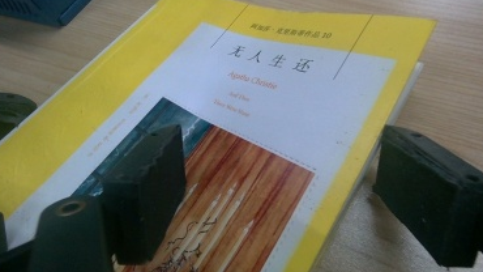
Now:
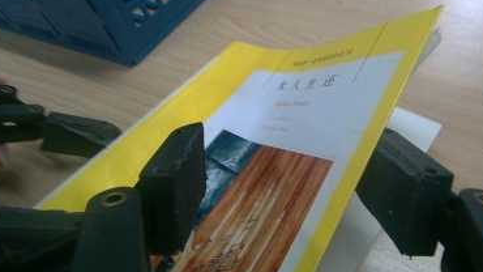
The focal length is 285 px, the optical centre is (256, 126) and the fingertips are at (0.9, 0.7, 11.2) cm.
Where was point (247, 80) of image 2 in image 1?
[191, 35]
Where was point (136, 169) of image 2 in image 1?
[54, 150]
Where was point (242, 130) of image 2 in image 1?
[187, 101]
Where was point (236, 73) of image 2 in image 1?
[180, 24]
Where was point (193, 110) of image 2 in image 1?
[125, 72]
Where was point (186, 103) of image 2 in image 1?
[116, 64]
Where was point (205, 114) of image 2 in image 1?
[140, 77]
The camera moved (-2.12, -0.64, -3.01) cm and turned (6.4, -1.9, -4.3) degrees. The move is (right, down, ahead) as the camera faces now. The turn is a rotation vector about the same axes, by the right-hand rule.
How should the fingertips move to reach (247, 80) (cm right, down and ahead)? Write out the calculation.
Same point in image 1: (191, 35)
Lens distortion: small
Without the rotation = (191, 35) rotated by (-6.4, 1.9, 4.3) degrees = (208, 65)
Parallax in x = 208 - 247 = -39 px
Pixels from centre = 208 - 256 = -48 px
Depth = (focal length * move right - pixels from centre * move ahead) / parallax = (285 * (-2.12) - (-48) * (-3.01)) / (-39) = (-604.2 - 144.48) / (-39) = -748.68 / (-39) = 19.2 cm
Right of the camera = (x - centre x) * depth / focal length = (247 - 256) * 19.2 / 285 = -0.6 cm
Down from the camera = (y - centre y) * depth / focal length = (80 - 126) * 19.2 / 285 = -3.1 cm
From the fingertips = (right, down, depth) - fingertips = (-0.6, -3.1, 19.2) - (0.9, 0.7, 11.2) = (-1.5, -3.8, 8.0) cm
If I closed now, would that point be between the fingertips? no
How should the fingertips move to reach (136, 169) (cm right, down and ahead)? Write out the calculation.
Same point in image 1: (54, 150)
Lens distortion: small
Without the rotation = (54, 150) rotated by (-6.4, 1.9, 4.3) degrees = (63, 167)
Parallax in x = 63 - 136 = -73 px
Pixels from centre = 63 - 256 = -193 px
Depth = (focal length * move right - pixels from centre * move ahead) / parallax = (285 * (-2.12) - (-193) * (-3.01)) / (-73) = (-604.2 - 580.93) / (-73) = -1185.13 / (-73) = 16.2 cm
Right of the camera = (x - centre x) * depth / focal length = (136 - 256) * 16.2 / 285 = -6.8 cm
Down from the camera = (y - centre y) * depth / focal length = (169 - 126) * 16.2 / 285 = 2.4 cm
From the fingertips = (right, down, depth) - fingertips = (-6.8, 2.4, 16.2) - (0.9, 0.7, 11.2) = (-7.7, 1.7, 5.0) cm
If I closed now, would that point be between the fingertips? no
